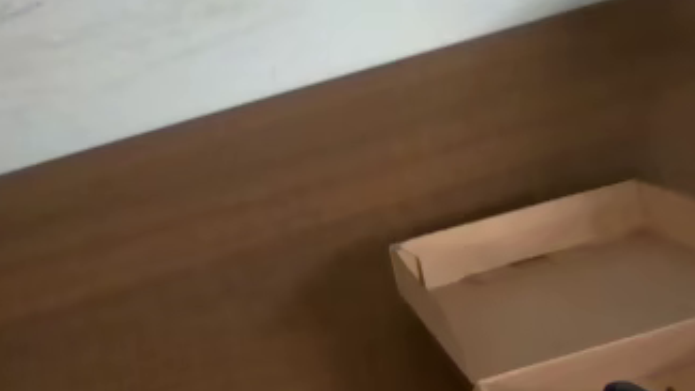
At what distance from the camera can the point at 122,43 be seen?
21.34 inches

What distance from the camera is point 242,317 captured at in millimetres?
535

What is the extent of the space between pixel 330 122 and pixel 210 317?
21.1 centimetres

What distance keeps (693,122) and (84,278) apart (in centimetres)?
53.3

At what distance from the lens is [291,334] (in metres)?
0.528

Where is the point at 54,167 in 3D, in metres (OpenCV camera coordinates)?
(-0.270, -0.025, 0.614)

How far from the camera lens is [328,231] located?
0.575 m

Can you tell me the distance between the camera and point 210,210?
0.588 meters

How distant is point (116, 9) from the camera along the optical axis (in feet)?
1.682

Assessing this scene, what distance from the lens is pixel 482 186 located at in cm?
59.8

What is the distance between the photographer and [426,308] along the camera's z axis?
0.485 metres

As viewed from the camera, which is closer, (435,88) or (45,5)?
(45,5)

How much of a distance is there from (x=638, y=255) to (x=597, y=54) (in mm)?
235

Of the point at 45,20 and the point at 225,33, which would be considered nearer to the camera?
the point at 45,20

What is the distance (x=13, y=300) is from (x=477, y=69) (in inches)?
18.18

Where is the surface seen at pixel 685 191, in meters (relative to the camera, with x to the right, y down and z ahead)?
(0.269, -0.004, 0.595)

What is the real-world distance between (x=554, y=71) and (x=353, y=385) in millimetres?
351

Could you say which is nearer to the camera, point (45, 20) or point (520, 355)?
point (520, 355)

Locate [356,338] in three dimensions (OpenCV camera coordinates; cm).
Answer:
(0.5, 10.6, 52.6)

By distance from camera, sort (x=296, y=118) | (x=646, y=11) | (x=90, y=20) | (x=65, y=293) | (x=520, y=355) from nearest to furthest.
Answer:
(x=520, y=355)
(x=90, y=20)
(x=65, y=293)
(x=296, y=118)
(x=646, y=11)

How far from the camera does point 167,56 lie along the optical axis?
0.570 m

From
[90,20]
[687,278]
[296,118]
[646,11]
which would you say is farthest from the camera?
[646,11]

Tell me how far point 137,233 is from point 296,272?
140 millimetres
